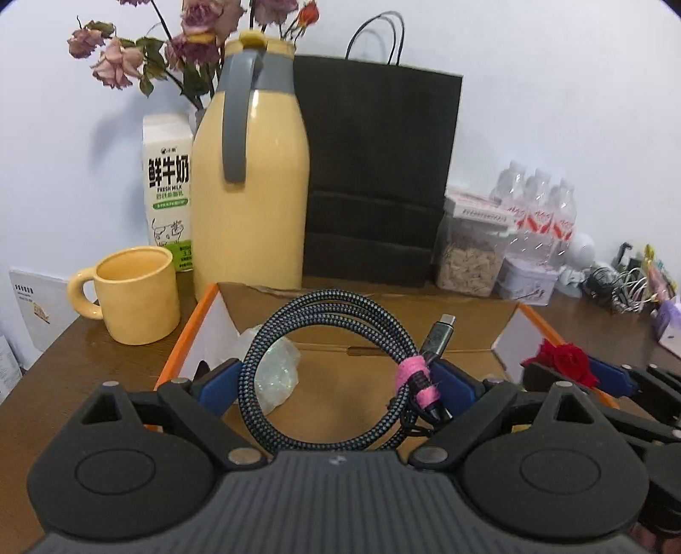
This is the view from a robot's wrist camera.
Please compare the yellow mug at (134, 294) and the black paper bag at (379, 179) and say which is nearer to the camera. the yellow mug
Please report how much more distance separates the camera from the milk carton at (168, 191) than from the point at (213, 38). 11.2 cm
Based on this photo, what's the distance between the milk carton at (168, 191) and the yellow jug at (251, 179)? 17.6 cm
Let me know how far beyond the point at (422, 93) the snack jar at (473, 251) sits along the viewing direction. 8.3 cm
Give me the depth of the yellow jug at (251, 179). 28.3 cm
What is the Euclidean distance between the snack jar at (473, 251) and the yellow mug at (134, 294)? 44.3 cm
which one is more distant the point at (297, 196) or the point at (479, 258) the point at (479, 258)
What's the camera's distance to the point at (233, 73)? 21.0 cm
